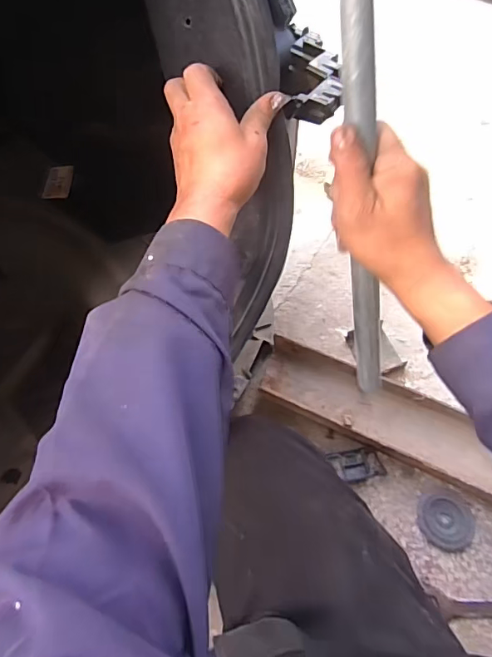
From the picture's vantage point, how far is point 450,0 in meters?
1.66

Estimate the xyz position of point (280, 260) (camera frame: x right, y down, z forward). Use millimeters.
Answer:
(38, -84, 526)

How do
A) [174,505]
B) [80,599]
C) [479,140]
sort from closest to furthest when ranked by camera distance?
[80,599] < [174,505] < [479,140]

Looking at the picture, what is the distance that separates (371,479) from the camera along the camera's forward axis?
93.4 cm

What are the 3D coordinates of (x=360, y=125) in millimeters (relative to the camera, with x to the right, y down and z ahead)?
(86, -157, 336)

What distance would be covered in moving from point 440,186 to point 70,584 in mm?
1252

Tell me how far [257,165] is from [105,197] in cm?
58.7

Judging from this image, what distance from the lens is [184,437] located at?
27.8cm

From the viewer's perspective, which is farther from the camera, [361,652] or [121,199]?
[121,199]

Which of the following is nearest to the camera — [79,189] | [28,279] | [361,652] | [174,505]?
[174,505]

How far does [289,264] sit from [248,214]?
589 mm

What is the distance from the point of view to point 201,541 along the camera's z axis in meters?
0.26

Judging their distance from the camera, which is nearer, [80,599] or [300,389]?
[80,599]

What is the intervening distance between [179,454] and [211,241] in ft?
0.52

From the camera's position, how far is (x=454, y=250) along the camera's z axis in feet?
3.75

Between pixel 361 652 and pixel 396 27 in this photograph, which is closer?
pixel 361 652

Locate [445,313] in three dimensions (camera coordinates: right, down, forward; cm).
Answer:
(15.2, -1.8, 37.5)

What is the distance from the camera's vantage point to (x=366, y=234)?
1.178 feet

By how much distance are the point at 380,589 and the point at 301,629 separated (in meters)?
0.09

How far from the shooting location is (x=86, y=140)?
0.87m

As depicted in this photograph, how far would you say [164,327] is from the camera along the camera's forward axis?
30.5 centimetres

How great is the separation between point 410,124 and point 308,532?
3.996ft

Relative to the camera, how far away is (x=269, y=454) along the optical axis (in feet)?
1.89
